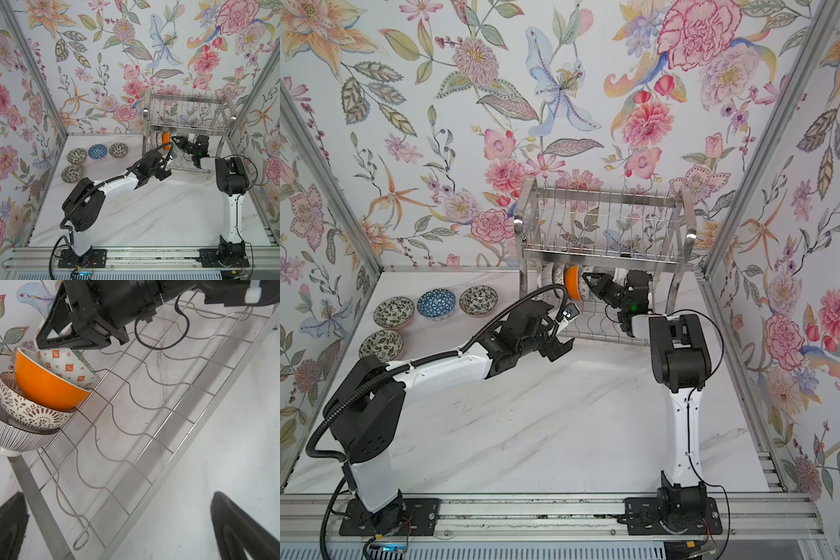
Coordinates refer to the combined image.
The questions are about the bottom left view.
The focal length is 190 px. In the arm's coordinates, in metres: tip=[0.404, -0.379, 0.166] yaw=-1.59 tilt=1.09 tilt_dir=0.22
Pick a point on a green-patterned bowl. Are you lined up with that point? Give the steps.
Green-patterned bowl: pixel (67, 367)
Where the gripper would land if it went straight down: (175, 515)
Gap right in the picture ≈ -0.089 m
Gap up in the picture ≈ 0.152 m
Picture right, in the arm's axes = (cos(yaw), sin(yaw)) = (cos(-1.59), sin(-1.59)) = (-0.019, -1.000)
Picture up, in the arm's axes = (-sin(yaw), cos(yaw)) = (1.000, -0.019)
Move = gap right * picture right + gap up * picture up = -0.089 * (-0.019, -1.000) + 0.152 * (1.000, -0.019) = (0.154, 0.086) m
New position = tip + move = (0.404, -0.379) + (0.154, 0.086) = (0.558, -0.293) m
Distance to move = sqrt(0.154^2 + 0.086^2) = 0.176 m
Lined up (within 0.02 m)? 0.176 >= 0.02, so no
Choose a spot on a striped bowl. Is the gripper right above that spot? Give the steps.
Striped bowl: pixel (9, 434)
Where the gripper would land if it went straight down: (175, 515)
Gap right in the picture ≈ -0.164 m
Gap up in the picture ≈ 0.081 m
Picture right, in the arm's axes = (cos(yaw), sin(yaw)) = (cos(-1.59), sin(-1.59)) = (-0.019, -1.000)
Picture up, in the arm's axes = (-sin(yaw), cos(yaw)) = (1.000, -0.019)
Move = gap right * picture right + gap up * picture up = -0.164 * (-0.019, -1.000) + 0.081 * (1.000, -0.019) = (0.084, 0.162) m
New position = tip + move = (0.404, -0.379) + (0.084, 0.162) = (0.488, -0.217) m
Distance to move = sqrt(0.084^2 + 0.162^2) = 0.182 m
Lined up (within 0.02 m)? 0.182 >= 0.02, so no
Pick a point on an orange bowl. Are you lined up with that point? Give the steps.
Orange bowl: pixel (45, 381)
Where the gripper would land if it went straight down: (175, 515)
Gap right in the picture ≈ -0.114 m
Gap up in the picture ≈ 0.134 m
Picture right, in the arm's axes = (cos(yaw), sin(yaw)) = (cos(-1.59), sin(-1.59)) = (-0.019, -1.000)
Picture up, in the arm's axes = (-sin(yaw), cos(yaw)) = (1.000, -0.019)
Move = gap right * picture right + gap up * picture up = -0.114 * (-0.019, -1.000) + 0.134 * (1.000, -0.019) = (0.136, 0.111) m
New position = tip + move = (0.404, -0.379) + (0.136, 0.111) = (0.540, -0.268) m
Distance to move = sqrt(0.136^2 + 0.111^2) = 0.176 m
Lined up (within 0.02 m)? 0.176 >= 0.02, so no
